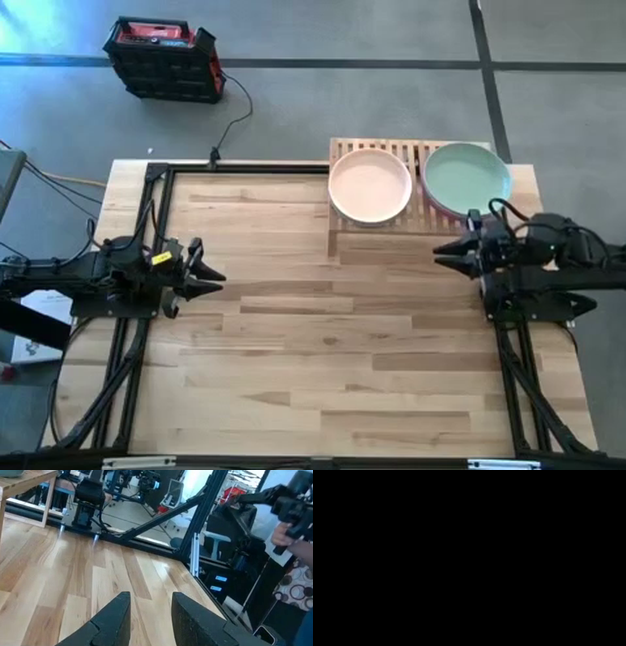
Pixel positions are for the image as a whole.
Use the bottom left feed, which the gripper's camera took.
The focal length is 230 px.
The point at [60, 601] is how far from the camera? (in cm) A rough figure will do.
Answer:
38 cm
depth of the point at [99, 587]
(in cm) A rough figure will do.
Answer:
47 cm
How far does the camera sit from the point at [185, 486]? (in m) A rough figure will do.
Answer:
4.07 m
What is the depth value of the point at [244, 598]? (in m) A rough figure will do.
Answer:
3.04 m
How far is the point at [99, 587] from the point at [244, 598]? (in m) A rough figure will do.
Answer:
2.88 m
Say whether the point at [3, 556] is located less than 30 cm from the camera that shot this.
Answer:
no
